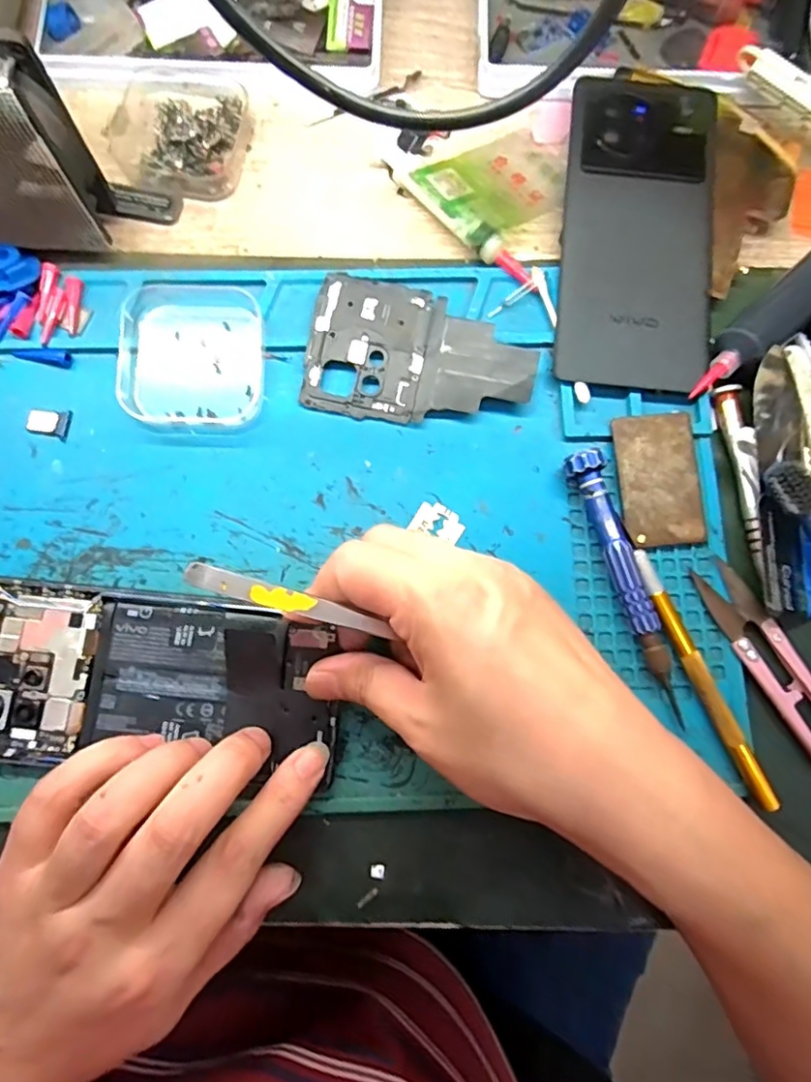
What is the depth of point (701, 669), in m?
0.24
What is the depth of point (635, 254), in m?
0.28
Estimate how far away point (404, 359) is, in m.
0.27
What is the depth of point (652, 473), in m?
0.26
